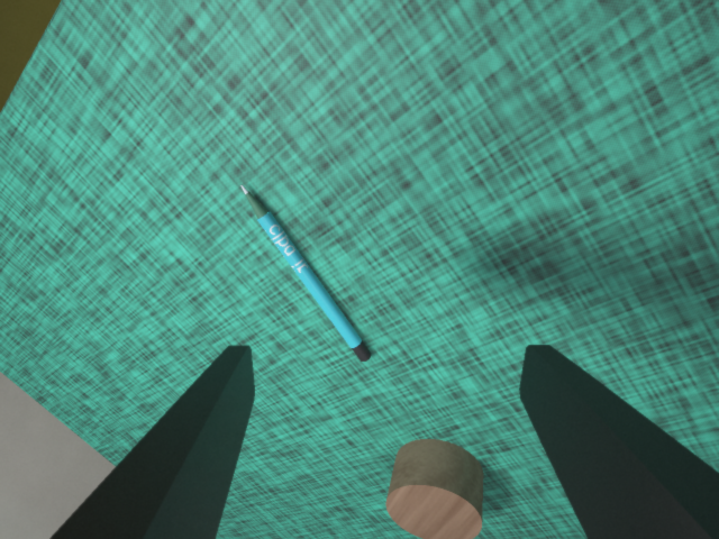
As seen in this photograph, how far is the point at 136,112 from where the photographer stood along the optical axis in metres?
0.209

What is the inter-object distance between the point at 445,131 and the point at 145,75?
0.138 metres

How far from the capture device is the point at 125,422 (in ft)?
1.186

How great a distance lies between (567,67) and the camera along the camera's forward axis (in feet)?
0.505

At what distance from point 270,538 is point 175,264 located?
29.2cm

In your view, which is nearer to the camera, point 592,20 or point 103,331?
point 592,20

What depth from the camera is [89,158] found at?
23.0 centimetres

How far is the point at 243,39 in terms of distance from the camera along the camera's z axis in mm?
178

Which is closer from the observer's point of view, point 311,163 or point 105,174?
point 311,163

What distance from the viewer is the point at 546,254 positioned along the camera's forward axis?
19.1 centimetres

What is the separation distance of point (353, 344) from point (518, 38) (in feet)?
0.528

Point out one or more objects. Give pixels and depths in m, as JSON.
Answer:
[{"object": "cylinder", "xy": [436, 491], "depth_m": 0.246}, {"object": "pen", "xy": [308, 277], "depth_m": 0.224}]

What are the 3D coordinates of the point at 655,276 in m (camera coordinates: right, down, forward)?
(0.126, 0.003, 0.183)

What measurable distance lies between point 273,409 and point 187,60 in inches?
8.62

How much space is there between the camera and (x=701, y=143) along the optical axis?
15.5cm

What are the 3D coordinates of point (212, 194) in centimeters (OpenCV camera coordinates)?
(-7.5, -3.8, 22.1)

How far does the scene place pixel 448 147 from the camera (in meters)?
0.179

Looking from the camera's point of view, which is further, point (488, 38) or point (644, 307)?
point (644, 307)
